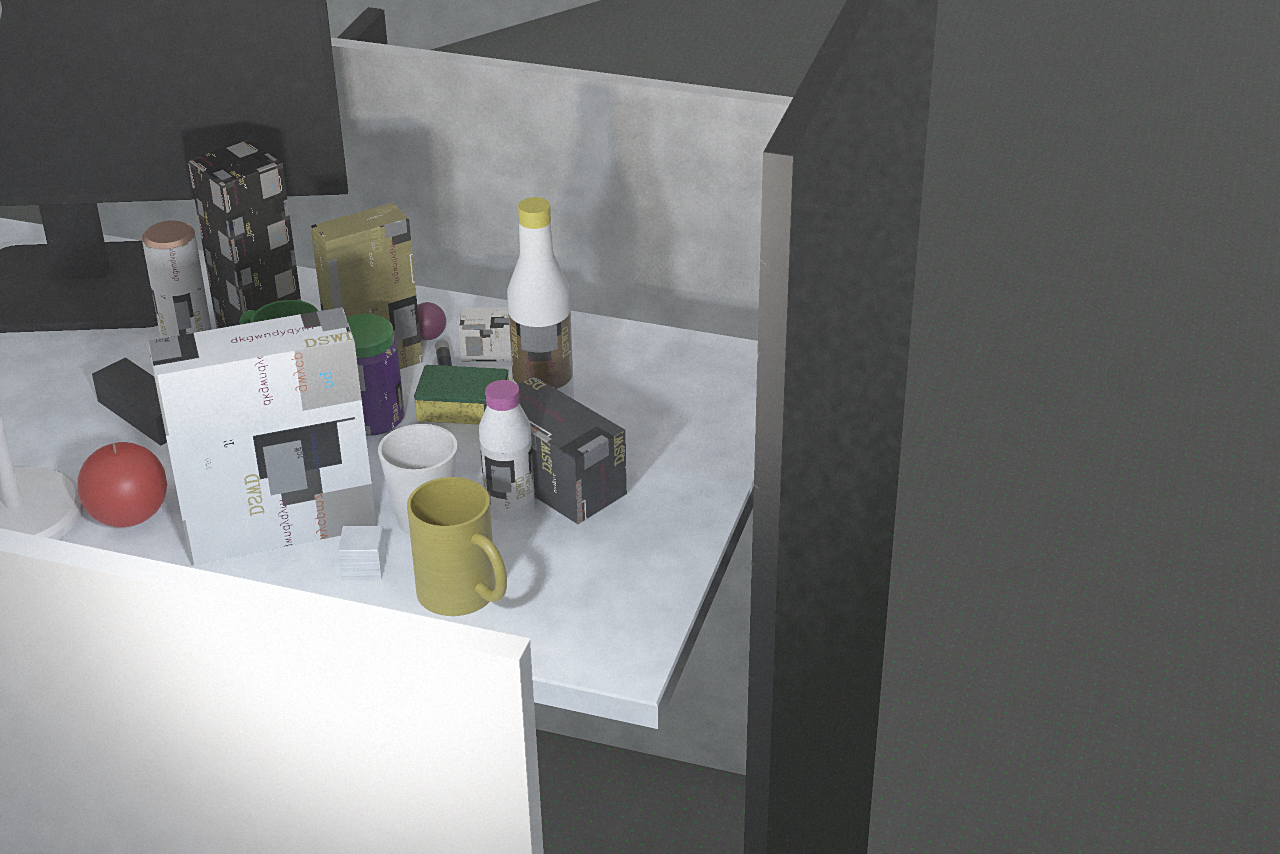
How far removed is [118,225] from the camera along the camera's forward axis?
246.7 centimetres

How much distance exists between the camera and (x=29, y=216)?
3.968 m

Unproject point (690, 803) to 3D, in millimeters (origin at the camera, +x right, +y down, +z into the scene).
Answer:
(69, 514, 2654)

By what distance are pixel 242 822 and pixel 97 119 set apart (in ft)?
3.064

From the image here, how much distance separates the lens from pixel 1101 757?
2.714 meters

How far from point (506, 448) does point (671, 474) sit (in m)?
0.184

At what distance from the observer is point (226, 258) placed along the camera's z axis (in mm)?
1957

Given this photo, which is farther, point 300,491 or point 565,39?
point 565,39

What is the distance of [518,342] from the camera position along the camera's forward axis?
1875 mm

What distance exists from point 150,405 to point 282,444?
0.253 meters

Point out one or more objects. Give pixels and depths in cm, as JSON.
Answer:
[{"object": "jar", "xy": [377, 372], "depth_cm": 186.4}, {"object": "cube", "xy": [362, 553], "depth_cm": 171.6}]

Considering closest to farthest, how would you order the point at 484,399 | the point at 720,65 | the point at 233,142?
the point at 484,399
the point at 233,142
the point at 720,65

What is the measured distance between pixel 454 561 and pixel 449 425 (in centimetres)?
29.0

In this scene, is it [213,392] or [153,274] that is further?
[153,274]

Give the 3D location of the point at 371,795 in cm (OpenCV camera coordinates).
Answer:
(-17.8, 24.4, 128.9)

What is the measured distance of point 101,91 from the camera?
6.544ft

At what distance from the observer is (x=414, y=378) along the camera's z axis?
6.530ft

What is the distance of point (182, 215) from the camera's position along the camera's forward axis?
2425mm
